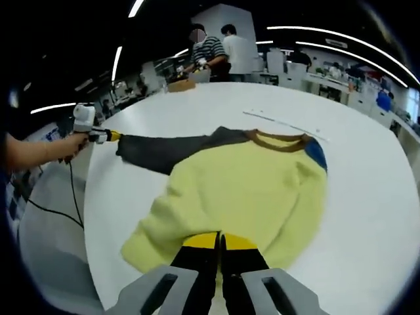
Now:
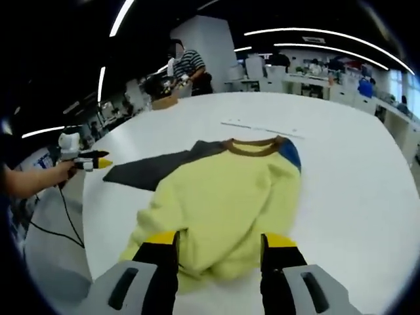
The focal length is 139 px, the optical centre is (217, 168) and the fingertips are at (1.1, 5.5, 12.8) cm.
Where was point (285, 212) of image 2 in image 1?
[313, 217]
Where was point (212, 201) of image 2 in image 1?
[237, 196]
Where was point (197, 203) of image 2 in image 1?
[220, 195]
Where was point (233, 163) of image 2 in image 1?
[257, 155]
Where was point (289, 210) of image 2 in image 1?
[317, 215]
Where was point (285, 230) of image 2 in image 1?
[310, 236]
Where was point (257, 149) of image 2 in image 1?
[283, 144]
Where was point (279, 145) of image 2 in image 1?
[305, 143]
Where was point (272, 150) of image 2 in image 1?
[298, 147]
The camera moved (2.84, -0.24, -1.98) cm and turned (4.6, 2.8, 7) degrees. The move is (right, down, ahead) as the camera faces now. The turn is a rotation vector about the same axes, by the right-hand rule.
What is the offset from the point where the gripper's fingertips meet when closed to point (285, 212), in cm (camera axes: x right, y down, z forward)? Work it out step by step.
Match in image 1: (313, 217)
Lens distortion: too large to triangulate
Depth ≈ 15.1 cm
Right of the camera ≈ 8.4 cm
Down from the camera ≈ 5.4 cm
From the fingertips = (right, down, depth) - fingertips = (8.4, 5.4, 15.1) - (1.1, 5.5, 12.8) = (7.3, -0.1, 2.3) cm
Between the fingers? no
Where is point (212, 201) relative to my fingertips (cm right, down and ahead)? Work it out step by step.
Match in image 1: (237, 196)
Lens distortion: small
Corrected for the turn = (237, 196) rotated by (-4.6, -2.8, -7) degrees = (234, 205)
Disparity in x = 234 - 212 = 22 px
Pixels from centre = 234 - 217 = 17 px
Depth = (focal length * move right - pixels from centre * move ahead) / disparity = (139 * 2.84 - 17 * (-1.98)) / 22 = (394.76 - (-33.66)) / 22 = 428.42 / 22 = 19.5 cm
Right of the camera = (x - centre x) * depth / focal length = (212 - 217) * 19.5 / 139 = -0.7 cm
Down from the camera = (y - centre y) * depth / focal length = (201 - 168) * 19.5 / 139 = 4.6 cm
From the fingertips = (right, down, depth) - fingertips = (-0.7, 4.6, 19.5) - (1.1, 5.5, 12.8) = (-1.8, -0.9, 6.7) cm
Between the fingers? no
